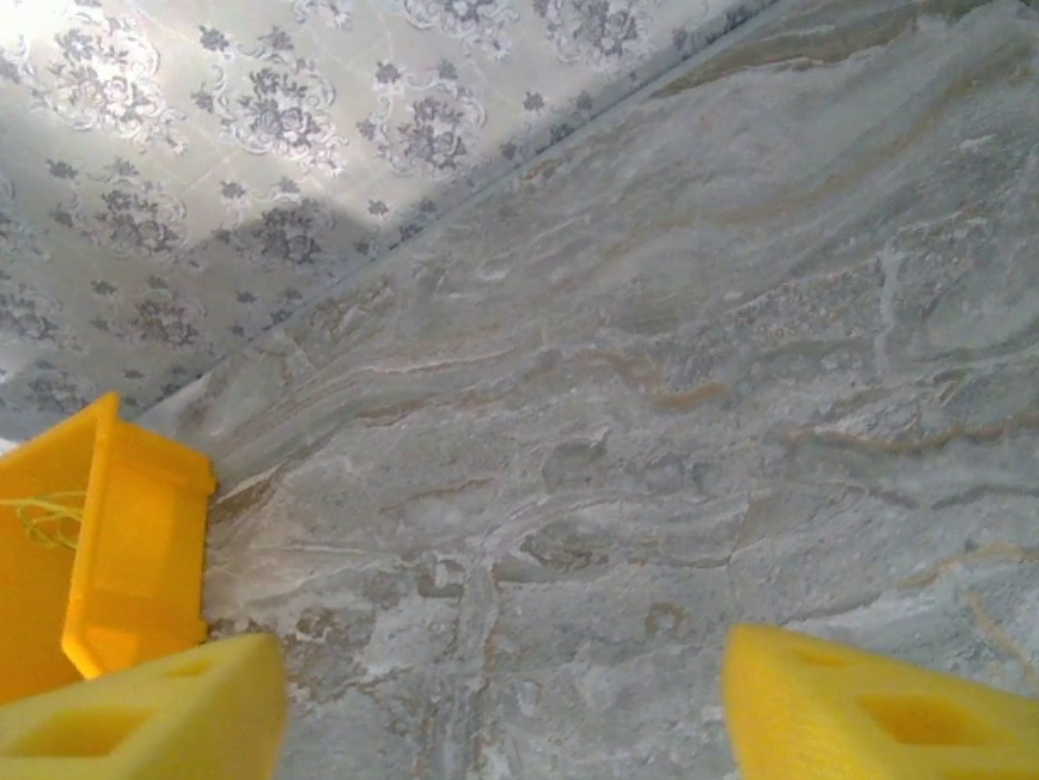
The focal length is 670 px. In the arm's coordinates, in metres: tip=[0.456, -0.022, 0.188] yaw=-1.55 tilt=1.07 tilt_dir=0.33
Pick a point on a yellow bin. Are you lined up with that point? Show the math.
Yellow bin: at (45, 615)
Where the gripper would land if it went straight down: (755, 743)
Gap right in the picture: about -0.386 m
Gap up in the picture: about 0.086 m
Picture right, in the arm's axes = (cos(yaw), sin(yaw)) = (cos(-1.55), sin(-1.55)) = (0.021, -1.000)
Picture up, in the arm's axes = (-sin(yaw), cos(yaw)) = (1.000, 0.021)
Move = gap right * picture right + gap up * picture up = -0.386 * (0.021, -1.000) + 0.086 * (1.000, 0.021) = (0.078, 0.388) m
Goal = tip + move = (0.456, -0.022) + (0.078, 0.388) = (0.534, 0.366) m
Length of the move = sqrt(0.078^2 + 0.388^2) = 0.396 m
Lined up (within 0.02 m)? 0.396 >= 0.02, so no
